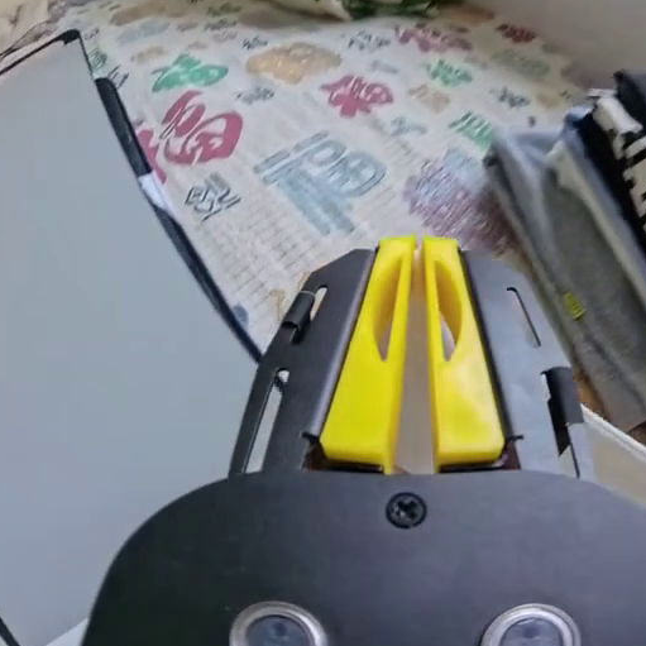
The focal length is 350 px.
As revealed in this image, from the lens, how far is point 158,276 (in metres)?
0.479

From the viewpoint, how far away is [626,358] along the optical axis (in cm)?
35.9

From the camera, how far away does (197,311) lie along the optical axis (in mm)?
457

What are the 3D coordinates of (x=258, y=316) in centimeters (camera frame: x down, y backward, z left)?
(-0.6, -47.3, 8.5)

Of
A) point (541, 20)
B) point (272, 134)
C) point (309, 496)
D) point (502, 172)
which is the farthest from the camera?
point (541, 20)

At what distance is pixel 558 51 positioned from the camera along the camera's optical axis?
2.835 ft

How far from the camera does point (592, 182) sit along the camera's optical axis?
0.376m

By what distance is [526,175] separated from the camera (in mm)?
444

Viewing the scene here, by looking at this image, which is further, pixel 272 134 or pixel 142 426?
pixel 272 134

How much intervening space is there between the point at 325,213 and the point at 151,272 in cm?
27.8

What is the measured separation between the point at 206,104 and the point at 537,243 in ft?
2.424

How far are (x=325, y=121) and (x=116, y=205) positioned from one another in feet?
1.419

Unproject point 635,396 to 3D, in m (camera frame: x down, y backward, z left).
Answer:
(0.129, -0.356, -0.403)

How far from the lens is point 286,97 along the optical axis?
694mm

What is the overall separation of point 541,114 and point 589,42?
62.4cm

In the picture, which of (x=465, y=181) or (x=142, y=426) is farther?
(x=465, y=181)

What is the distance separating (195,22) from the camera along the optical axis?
939 millimetres

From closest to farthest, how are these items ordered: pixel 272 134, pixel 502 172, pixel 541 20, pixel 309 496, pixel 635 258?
pixel 309 496 → pixel 635 258 → pixel 502 172 → pixel 272 134 → pixel 541 20

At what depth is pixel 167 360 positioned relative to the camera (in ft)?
1.395

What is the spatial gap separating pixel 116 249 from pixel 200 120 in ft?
1.140

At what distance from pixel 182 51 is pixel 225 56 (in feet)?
0.540

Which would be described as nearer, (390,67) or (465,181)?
(465,181)

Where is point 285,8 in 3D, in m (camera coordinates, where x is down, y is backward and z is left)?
(-1.132, -0.987, 0.222)
